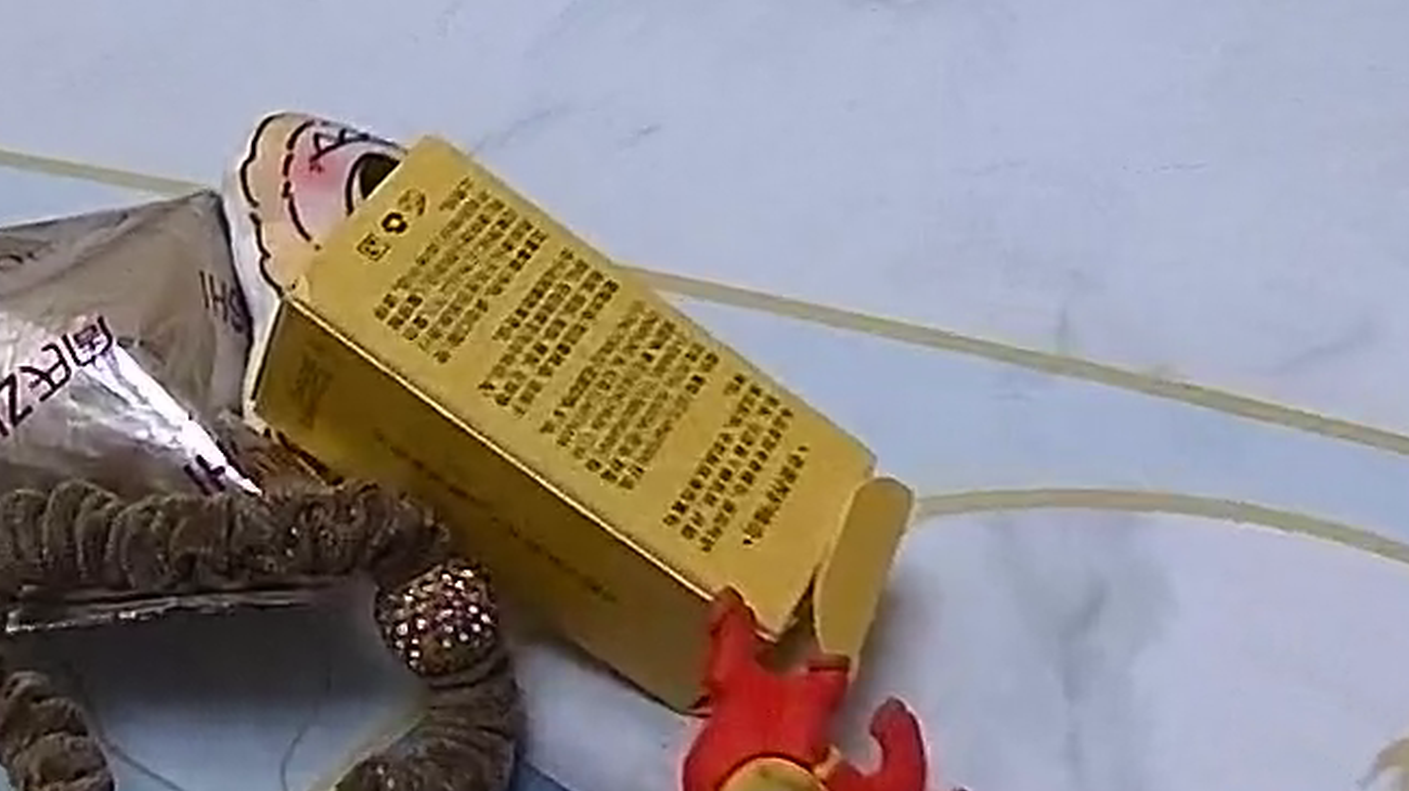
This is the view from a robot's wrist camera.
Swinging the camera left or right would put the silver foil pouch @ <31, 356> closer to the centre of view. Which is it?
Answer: Left
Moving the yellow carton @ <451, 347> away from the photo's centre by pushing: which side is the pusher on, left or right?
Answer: Right
